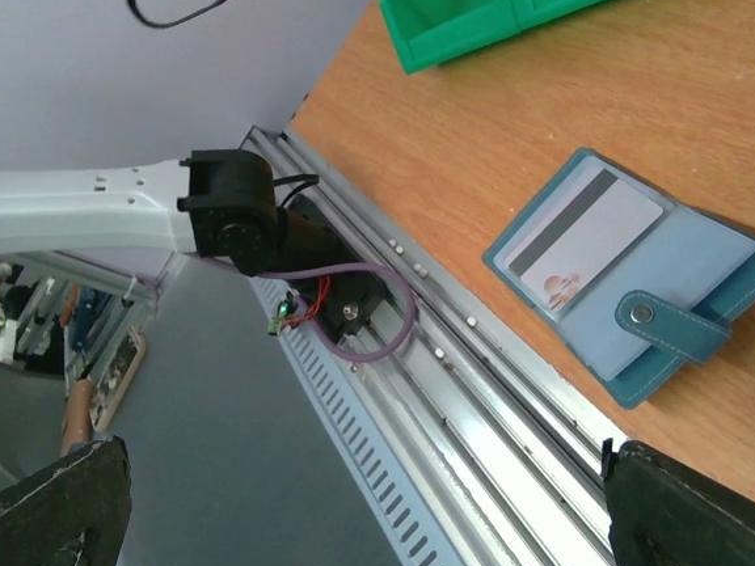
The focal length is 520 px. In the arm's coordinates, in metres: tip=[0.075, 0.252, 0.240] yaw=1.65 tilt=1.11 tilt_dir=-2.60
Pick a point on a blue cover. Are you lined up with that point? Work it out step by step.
Blue cover: pixel (678, 334)
Where the gripper would land if lowered vertically: (690, 520)
Error right in the picture ≈ 0.025 m (measured in the arm's xy plane; from this camera angle, the point appears left of the landing spot)
Error up in the picture ≈ 0.076 m
Picture right, in the arm's axes = (cos(yaw), sin(yaw)) = (cos(1.65), sin(1.65)) = (-0.079, 0.997)
Picture up, in the arm's axes = (-sin(yaw), cos(yaw)) = (-0.997, -0.079)
Move = error right * picture right + error up * picture up = 0.025 * (-0.079, 0.997) + 0.076 * (-0.997, -0.079) = (-0.078, 0.019) m
New position = tip + move = (0.075, 0.252) + (-0.078, 0.019) = (-0.003, 0.271) m
Distance to move = sqrt((-0.078)^2 + 0.019^2) = 0.080 m
Lined up (within 0.02 m)? 0.080 >= 0.02, so no
